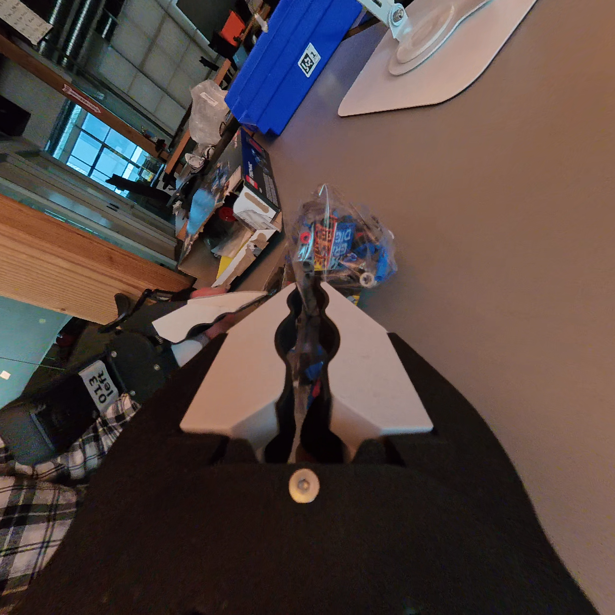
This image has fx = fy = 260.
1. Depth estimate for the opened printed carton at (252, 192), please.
36.1 cm
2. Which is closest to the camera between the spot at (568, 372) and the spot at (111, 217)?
the spot at (568, 372)
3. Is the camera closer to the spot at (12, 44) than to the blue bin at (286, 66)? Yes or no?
no
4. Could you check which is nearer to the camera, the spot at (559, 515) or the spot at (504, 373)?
the spot at (559, 515)
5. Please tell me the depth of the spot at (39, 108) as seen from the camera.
444.8 cm
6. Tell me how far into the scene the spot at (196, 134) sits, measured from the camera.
88.1 cm
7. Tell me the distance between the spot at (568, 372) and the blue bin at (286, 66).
62.7 cm
